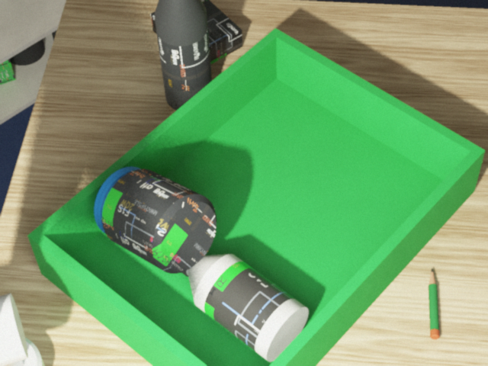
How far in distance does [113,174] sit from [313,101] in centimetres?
31.0

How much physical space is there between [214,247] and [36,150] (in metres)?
0.264

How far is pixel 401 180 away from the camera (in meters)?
1.150

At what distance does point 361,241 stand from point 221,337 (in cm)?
19.3

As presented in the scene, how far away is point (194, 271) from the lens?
102.5 centimetres

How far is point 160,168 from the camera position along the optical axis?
1148 mm

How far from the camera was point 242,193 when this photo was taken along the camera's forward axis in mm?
1146

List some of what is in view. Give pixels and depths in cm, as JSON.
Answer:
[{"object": "bottle", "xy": [246, 303], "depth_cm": 98.3}, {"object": "pen", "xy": [433, 307], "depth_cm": 103.9}]

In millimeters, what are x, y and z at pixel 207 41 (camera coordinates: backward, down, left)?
(-1163, -166, 43)

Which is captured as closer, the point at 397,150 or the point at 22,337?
the point at 22,337

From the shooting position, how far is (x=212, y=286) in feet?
3.282

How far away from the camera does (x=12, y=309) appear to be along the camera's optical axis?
0.913 m

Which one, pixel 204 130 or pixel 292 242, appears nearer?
pixel 292 242

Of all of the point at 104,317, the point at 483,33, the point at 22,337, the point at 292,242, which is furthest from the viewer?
the point at 483,33

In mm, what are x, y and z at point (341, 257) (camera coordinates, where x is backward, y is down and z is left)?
(-1089, 82, -108)

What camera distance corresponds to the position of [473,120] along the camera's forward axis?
1207 mm

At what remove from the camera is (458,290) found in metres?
1.062

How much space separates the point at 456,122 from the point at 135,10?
0.458 m
